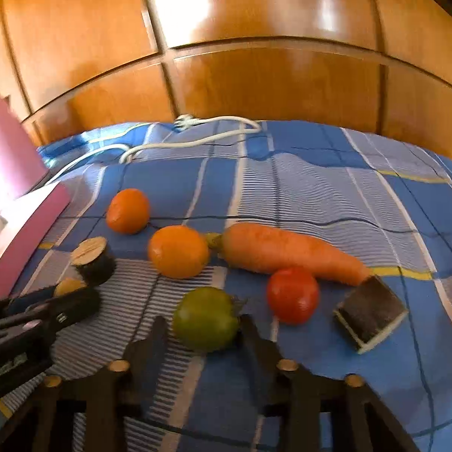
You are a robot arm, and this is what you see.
For a two-finger grasp, how wide is the green fruit at (206, 319), in centimeters? A rough figure will do.
3 cm.
How much distance separates the camera from the red tomato at (293, 294), in centimeters? A rough figure will do.
11 cm.
need distance the carrot at (289, 251) to the green fruit at (206, 319)
Answer in centimeters. A rough figure will do.
6 cm.
distance from camera to the carrot at (289, 251), in centimeters? A rough figure will do.
12 cm.
What's the camera's distance to the green fruit at (206, 319), in centimeters? A rough figure will do.
10 cm.
